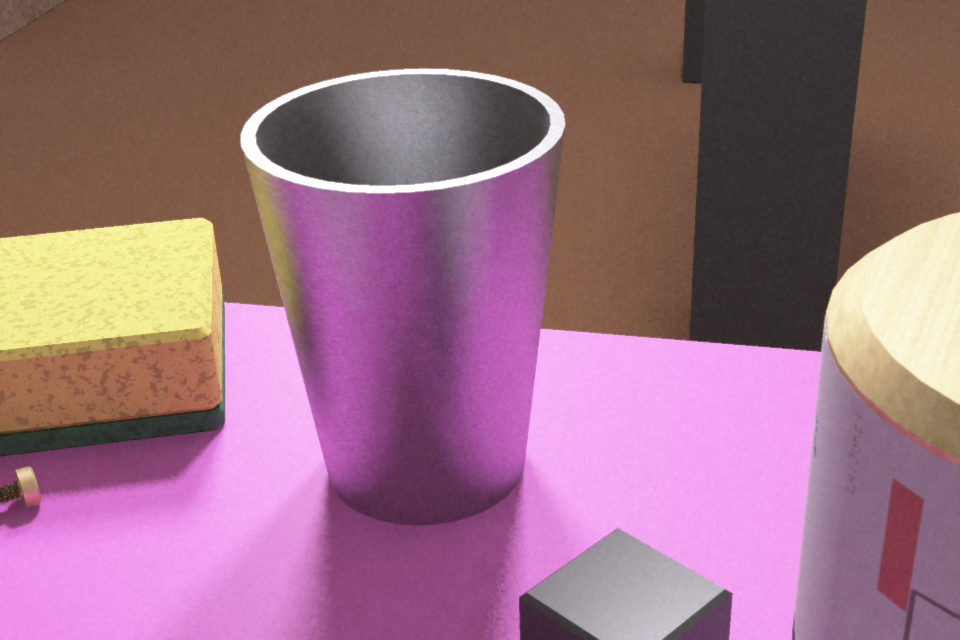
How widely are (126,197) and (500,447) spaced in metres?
1.796

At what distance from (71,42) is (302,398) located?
2.478 metres

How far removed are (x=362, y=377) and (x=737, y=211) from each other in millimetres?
1130

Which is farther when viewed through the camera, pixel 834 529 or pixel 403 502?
pixel 403 502

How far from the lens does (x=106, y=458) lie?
13.46 inches

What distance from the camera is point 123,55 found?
2576mm

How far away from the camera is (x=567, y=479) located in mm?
327

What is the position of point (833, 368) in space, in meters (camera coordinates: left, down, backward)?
(-0.045, 0.006, -0.173)

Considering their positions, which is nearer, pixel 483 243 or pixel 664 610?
pixel 664 610

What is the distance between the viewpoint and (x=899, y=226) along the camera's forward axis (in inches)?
72.46

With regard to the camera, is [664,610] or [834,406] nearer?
[834,406]

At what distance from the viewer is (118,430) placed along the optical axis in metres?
0.345

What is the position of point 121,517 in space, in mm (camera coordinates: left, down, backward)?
(85, 47, -321)

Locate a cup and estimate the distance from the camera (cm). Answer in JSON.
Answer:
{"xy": [413, 276], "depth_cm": 27.2}

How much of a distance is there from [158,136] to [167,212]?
0.301 metres

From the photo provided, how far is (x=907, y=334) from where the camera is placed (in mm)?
169

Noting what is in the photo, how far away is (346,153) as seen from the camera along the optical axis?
320mm

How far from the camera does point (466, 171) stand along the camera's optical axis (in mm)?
324
